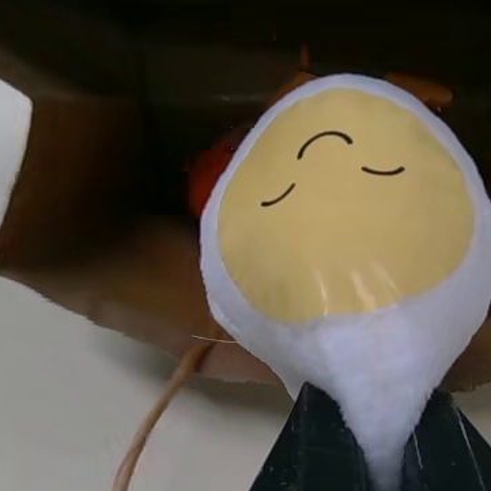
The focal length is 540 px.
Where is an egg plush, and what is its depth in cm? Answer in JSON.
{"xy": [354, 241], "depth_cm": 8.8}
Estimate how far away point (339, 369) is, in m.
0.078
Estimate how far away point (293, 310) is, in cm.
8.7
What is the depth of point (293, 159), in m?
0.104
